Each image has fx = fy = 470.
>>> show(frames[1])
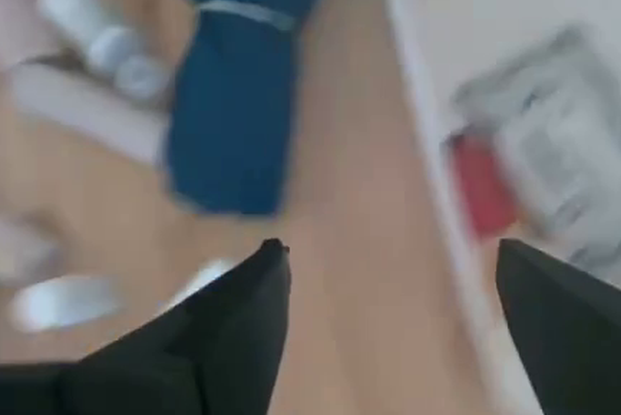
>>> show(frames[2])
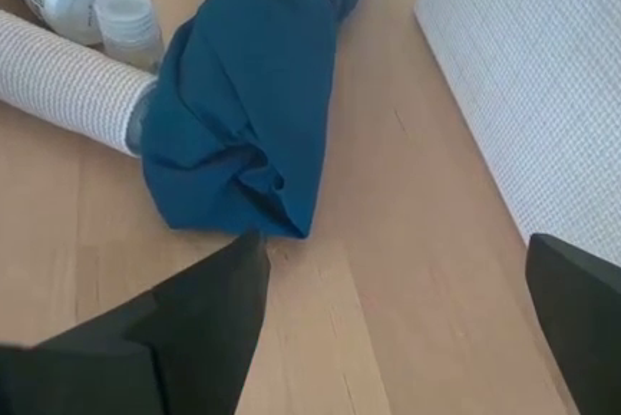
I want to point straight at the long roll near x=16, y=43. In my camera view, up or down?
up
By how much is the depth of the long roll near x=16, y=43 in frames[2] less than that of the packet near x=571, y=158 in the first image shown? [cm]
15 cm
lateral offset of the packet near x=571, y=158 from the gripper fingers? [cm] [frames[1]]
17 cm to the right
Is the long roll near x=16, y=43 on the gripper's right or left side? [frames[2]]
left
